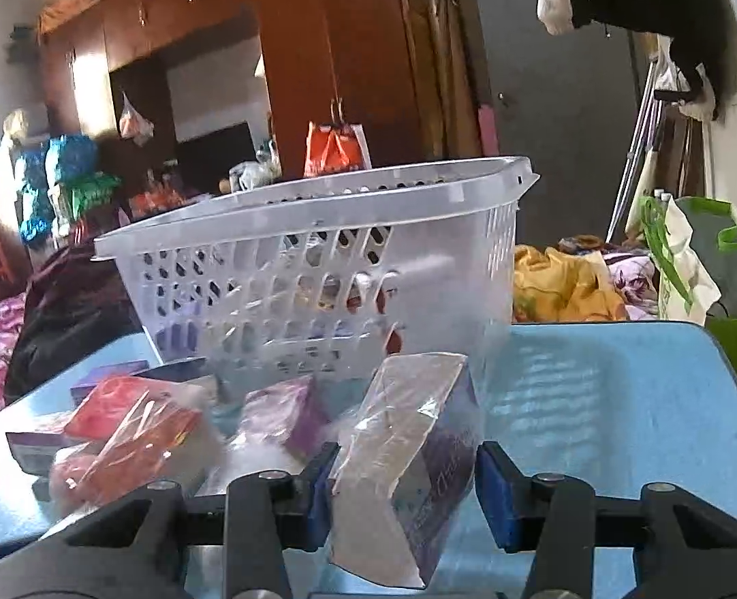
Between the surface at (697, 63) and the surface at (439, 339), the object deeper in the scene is the surface at (697, 63).
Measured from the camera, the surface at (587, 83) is 223 centimetres away.
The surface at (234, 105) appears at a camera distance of 305 centimetres.
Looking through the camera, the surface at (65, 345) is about 93 centimetres away.
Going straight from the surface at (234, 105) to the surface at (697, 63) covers 276 centimetres.
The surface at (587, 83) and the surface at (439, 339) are 251 centimetres apart.
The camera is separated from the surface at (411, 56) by 221 centimetres.
